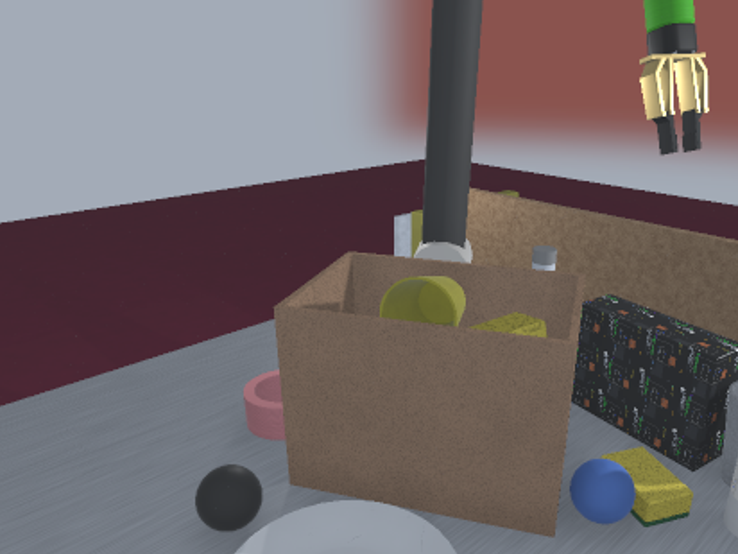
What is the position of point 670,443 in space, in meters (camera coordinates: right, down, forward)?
(0.368, 0.203, 0.716)

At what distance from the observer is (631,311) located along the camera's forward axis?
0.776m

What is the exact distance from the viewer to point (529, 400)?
0.570 meters

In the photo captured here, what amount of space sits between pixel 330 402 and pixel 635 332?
15.08 inches

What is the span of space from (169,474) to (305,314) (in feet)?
0.925

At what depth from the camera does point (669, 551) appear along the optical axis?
0.583 meters

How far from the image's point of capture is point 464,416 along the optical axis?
0.600m

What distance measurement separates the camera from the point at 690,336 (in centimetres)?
70.1

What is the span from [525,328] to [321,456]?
264 mm

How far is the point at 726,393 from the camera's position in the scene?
2.231 feet

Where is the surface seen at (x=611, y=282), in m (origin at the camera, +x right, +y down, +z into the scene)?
(0.462, 0.011, 1.145)

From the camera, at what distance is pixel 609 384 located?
786mm

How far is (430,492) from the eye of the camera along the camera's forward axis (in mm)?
644

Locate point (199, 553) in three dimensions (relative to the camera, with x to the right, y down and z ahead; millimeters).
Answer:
(-167, 274, 617)

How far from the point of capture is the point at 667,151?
2.688 ft

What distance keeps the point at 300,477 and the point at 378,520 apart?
0.391 ft
